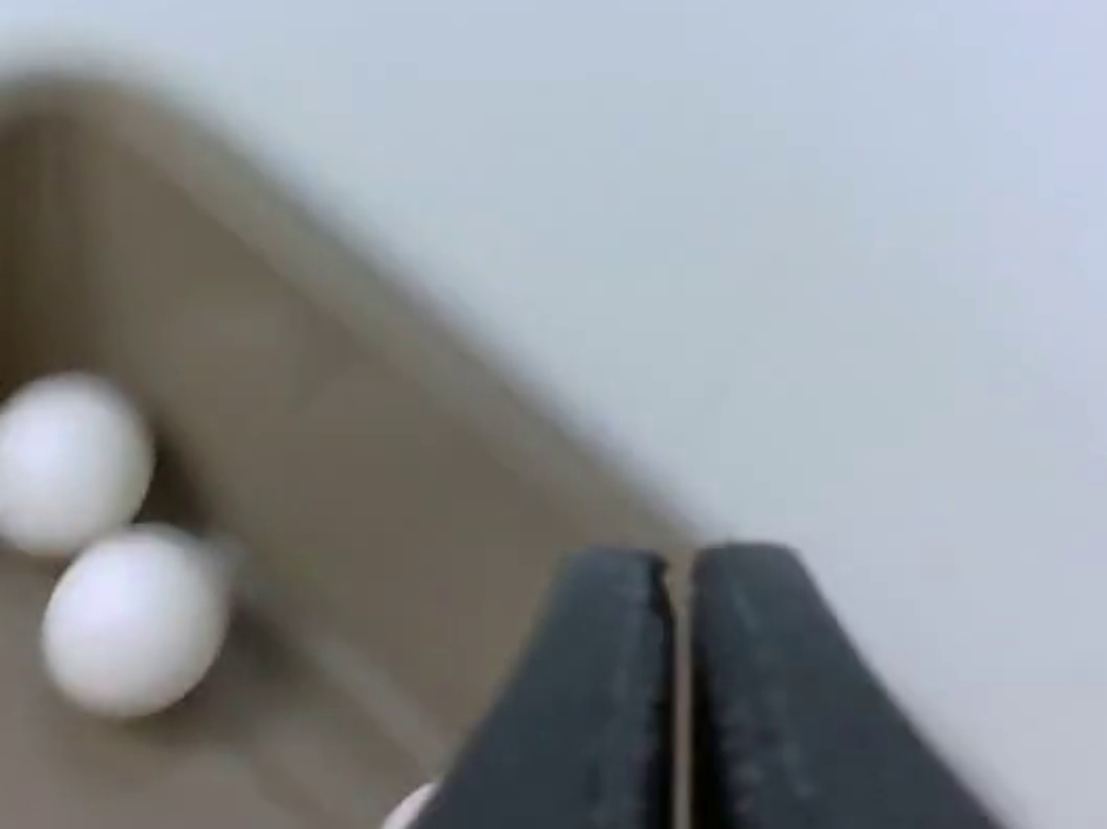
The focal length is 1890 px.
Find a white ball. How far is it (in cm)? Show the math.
Location: (70, 453)
Edge pixels: (2, 407), (120, 526)
Apparent span = sqrt((120 - 2)^2 + (526 - 407)^2) = 168 px
Actual span: about 3.6 cm
Depth = focal length * actual span / apparent span = 1890 * 3.6 / 168 = 40.5 cm
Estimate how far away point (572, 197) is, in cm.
34.8
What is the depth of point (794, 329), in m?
0.33
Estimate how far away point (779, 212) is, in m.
0.32
